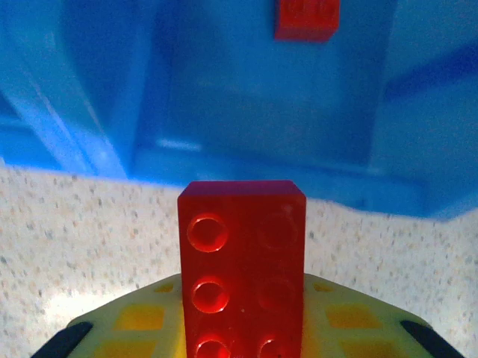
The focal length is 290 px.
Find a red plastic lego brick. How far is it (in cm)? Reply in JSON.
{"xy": [243, 227], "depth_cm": 6.9}
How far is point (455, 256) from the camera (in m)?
0.191
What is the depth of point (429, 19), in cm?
14.0
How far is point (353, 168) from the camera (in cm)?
17.7
